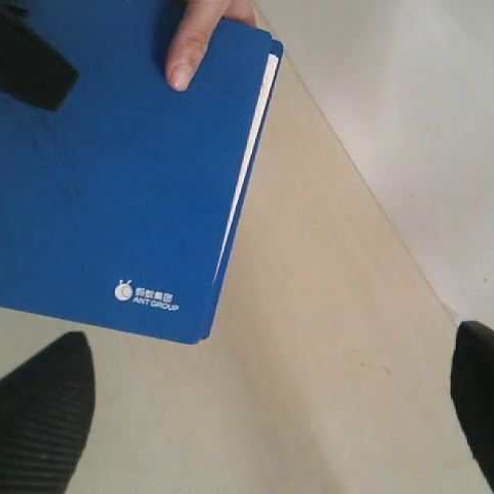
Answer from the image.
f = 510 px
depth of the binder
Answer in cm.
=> 20 cm
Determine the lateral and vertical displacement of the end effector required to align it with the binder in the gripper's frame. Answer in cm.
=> 7 cm left / 1 cm up
